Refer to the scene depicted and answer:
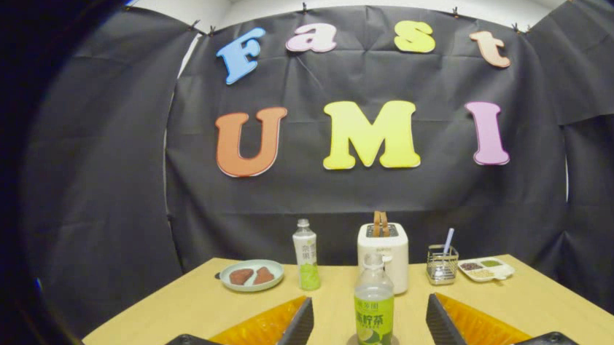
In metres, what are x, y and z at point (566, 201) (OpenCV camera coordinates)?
(1.075, 0.089, 0.517)

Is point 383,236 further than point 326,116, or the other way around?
point 326,116

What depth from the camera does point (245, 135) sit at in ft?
3.043

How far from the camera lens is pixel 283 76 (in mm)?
934

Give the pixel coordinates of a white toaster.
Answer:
(383, 252)

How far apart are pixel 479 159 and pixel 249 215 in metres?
0.907

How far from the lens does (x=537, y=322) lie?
183 mm

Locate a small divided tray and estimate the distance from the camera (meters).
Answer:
[486, 269], 0.485 meters

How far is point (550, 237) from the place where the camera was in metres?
0.537

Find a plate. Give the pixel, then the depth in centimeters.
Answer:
(252, 275), 65.2 centimeters

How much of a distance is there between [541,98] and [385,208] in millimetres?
957

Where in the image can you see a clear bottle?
(374, 313)

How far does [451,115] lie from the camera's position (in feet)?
2.485

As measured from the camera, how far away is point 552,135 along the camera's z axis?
578mm

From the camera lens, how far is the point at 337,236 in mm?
801

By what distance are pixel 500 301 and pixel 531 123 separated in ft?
2.797

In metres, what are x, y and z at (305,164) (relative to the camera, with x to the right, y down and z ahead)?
(-0.005, -0.035, 0.859)

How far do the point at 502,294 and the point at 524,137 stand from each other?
2.425ft

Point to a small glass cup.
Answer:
[442,264]

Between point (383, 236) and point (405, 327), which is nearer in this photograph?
point (405, 327)

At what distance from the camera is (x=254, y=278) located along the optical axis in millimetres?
632
